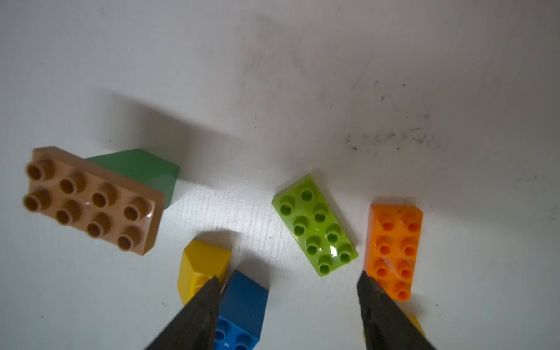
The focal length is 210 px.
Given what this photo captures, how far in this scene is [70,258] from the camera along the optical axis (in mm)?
174

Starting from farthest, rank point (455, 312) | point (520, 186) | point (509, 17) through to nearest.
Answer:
point (455, 312), point (520, 186), point (509, 17)

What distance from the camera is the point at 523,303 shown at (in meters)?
0.162

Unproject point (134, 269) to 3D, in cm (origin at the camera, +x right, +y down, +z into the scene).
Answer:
(-11.8, 7.1, 17.4)

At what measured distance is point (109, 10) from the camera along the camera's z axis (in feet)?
0.441

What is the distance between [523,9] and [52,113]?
31.1 centimetres

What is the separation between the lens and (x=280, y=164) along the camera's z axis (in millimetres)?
151

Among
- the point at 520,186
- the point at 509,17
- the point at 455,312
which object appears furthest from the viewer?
the point at 455,312

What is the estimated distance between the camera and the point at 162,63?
139mm

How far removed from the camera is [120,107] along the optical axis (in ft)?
0.481

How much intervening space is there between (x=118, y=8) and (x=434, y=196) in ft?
0.793

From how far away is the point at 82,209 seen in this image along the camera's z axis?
0.109 m

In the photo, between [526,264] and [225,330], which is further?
[526,264]

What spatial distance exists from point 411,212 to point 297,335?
0.134m

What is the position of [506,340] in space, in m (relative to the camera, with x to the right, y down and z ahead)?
(0.186, 0.127, 0.170)

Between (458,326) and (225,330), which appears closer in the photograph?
(225,330)

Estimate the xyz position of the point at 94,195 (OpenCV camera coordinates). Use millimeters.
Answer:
(-88, 9, 101)

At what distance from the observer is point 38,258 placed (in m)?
0.175

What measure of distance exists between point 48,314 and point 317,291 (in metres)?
0.232

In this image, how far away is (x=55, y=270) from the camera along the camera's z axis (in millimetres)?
177

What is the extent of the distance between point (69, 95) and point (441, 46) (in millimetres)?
247

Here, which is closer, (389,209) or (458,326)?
(389,209)

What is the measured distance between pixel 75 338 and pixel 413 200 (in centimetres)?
30.2
